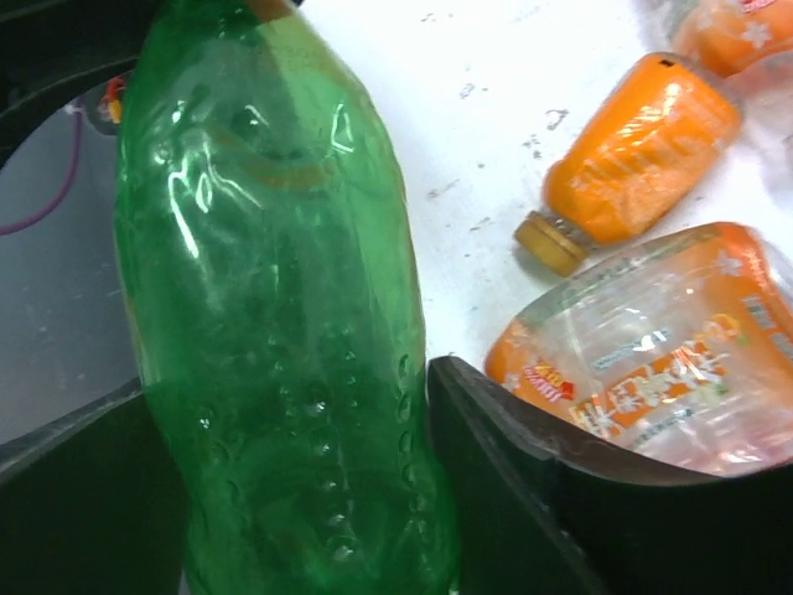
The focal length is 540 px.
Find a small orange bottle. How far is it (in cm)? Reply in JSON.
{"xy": [657, 135], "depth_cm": 25.9}
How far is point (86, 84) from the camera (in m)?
0.138
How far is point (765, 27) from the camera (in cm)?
23.7
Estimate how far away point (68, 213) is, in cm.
47.8
